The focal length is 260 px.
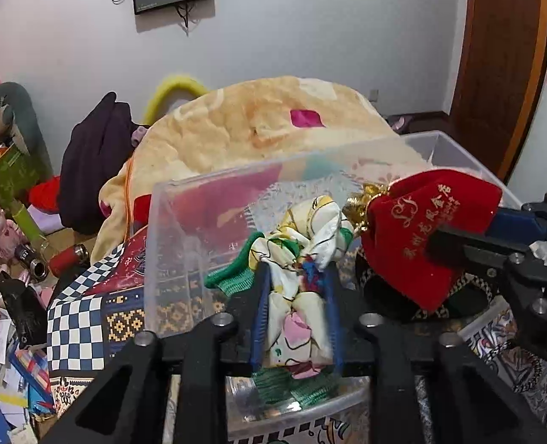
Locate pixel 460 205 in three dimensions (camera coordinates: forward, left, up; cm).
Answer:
(10.6, -9.2, 0.7)

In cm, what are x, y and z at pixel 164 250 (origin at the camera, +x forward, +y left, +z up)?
(14.9, 6.7, -1.8)

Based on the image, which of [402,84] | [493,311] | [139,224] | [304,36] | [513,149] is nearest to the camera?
[493,311]

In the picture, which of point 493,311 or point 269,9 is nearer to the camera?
point 493,311

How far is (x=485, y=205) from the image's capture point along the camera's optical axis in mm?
98

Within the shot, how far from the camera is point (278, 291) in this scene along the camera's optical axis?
11.0 cm

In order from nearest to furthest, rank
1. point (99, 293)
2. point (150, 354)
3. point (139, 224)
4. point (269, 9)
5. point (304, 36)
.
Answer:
point (150, 354), point (99, 293), point (139, 224), point (269, 9), point (304, 36)

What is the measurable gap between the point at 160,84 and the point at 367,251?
143.6 centimetres

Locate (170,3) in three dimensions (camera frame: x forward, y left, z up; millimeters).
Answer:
(841, 525, 1008)

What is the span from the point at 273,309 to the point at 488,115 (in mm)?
2254

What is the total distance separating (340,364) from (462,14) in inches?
97.17

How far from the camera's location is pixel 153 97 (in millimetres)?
1205

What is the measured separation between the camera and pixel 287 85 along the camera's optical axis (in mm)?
668

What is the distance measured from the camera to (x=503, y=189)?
144 mm

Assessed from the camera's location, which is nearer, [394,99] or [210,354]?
[210,354]

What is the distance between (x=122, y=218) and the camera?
0.465 metres

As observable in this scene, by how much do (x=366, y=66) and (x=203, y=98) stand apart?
4.279 ft

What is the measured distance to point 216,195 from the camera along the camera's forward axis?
19.3 centimetres

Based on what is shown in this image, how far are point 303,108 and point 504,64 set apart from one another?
1.781 metres

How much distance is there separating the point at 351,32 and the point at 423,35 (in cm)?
66.5

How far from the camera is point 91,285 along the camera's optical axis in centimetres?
25.4

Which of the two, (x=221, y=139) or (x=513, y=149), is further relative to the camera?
(x=513, y=149)

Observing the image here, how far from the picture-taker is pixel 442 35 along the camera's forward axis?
1.332 meters
